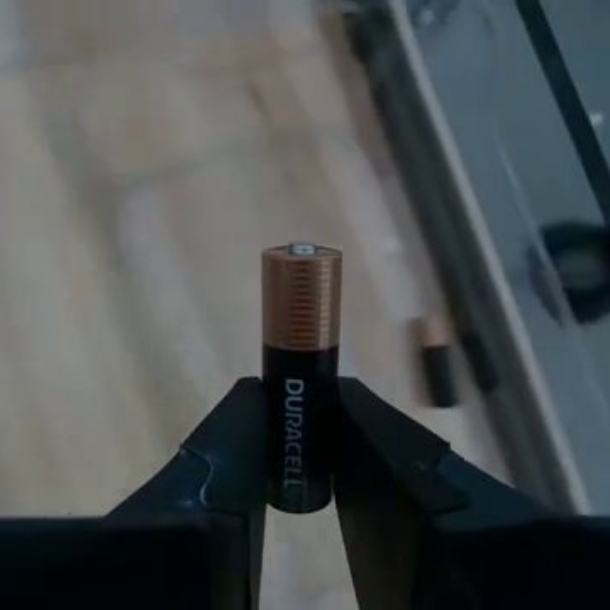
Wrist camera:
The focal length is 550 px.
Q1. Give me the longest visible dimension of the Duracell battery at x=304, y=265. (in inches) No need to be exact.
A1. Roughly 2 in.

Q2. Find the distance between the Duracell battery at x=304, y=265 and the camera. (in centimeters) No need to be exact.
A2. About 9 cm.

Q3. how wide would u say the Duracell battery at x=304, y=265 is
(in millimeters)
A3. I'd say 13 mm.

